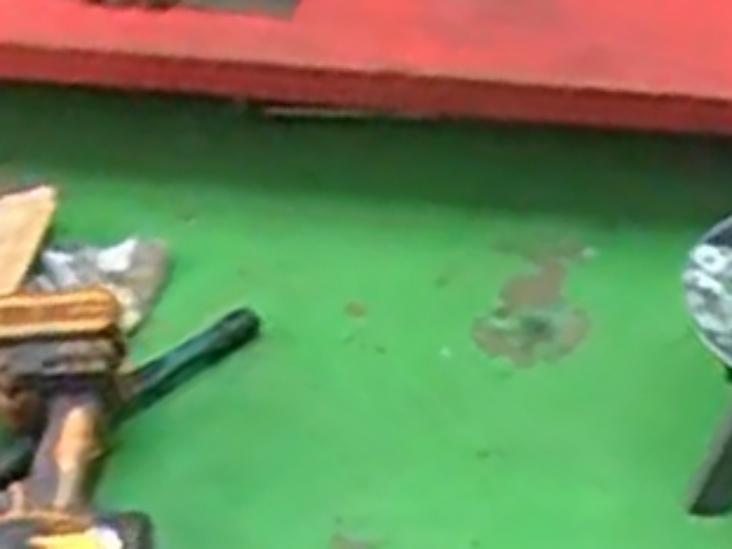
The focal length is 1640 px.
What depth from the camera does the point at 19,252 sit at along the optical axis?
4.657 feet

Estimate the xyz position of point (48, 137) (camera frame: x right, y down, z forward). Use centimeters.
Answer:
(-29.2, -12.6, 151.7)

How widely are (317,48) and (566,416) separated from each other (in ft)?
1.356

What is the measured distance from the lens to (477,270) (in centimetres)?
140.2

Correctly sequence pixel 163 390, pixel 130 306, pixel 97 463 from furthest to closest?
pixel 130 306
pixel 163 390
pixel 97 463

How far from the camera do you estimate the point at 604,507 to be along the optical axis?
4.008 feet

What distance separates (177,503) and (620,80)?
1.851 ft

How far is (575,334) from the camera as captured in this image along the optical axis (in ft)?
4.436

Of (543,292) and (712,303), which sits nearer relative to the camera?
(712,303)

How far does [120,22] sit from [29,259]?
245 mm

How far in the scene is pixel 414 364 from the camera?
1.338 m

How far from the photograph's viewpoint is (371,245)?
1.421 m

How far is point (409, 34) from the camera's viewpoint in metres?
1.482

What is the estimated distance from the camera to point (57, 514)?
1.130 m

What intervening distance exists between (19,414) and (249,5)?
505mm

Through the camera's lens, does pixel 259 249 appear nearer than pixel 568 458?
No

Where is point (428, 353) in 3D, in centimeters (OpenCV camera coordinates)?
(5.1, 6.4, 134.7)

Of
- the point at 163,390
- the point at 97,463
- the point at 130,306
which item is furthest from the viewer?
the point at 130,306

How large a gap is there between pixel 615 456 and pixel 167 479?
33.8cm

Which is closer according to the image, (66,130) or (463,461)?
(463,461)

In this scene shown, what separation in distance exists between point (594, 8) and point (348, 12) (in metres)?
0.225

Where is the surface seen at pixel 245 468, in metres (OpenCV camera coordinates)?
(-0.090, 0.144, 1.234)

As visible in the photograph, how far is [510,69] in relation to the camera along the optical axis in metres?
1.477
